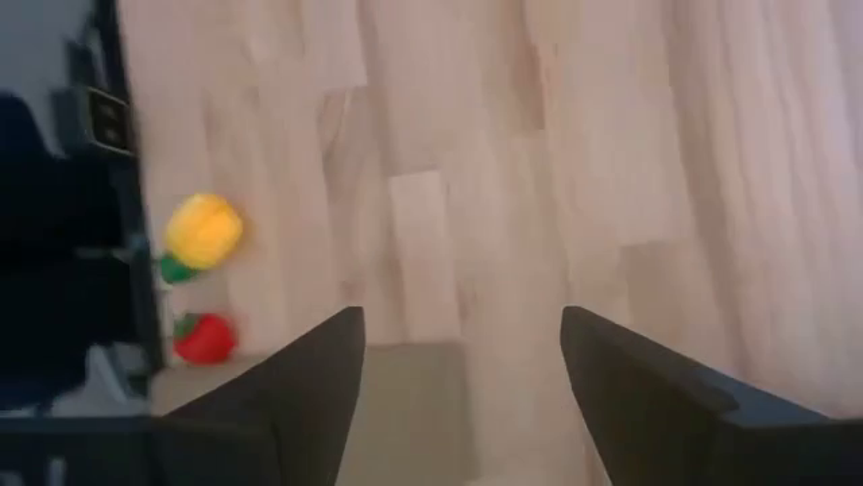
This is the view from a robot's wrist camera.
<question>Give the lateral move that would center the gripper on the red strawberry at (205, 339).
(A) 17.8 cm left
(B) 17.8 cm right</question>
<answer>A</answer>
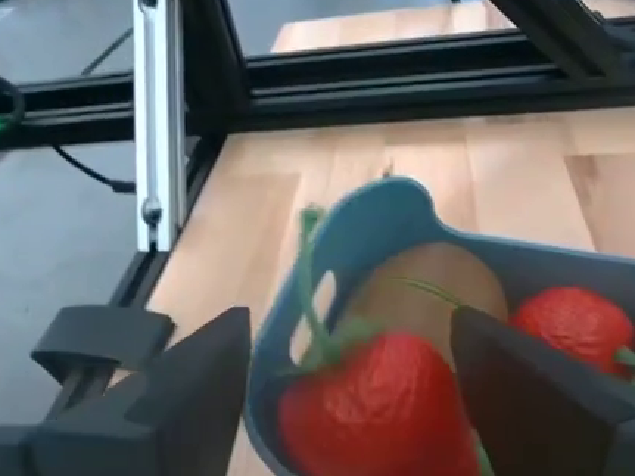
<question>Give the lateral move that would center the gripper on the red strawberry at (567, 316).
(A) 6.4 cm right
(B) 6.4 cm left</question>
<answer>A</answer>
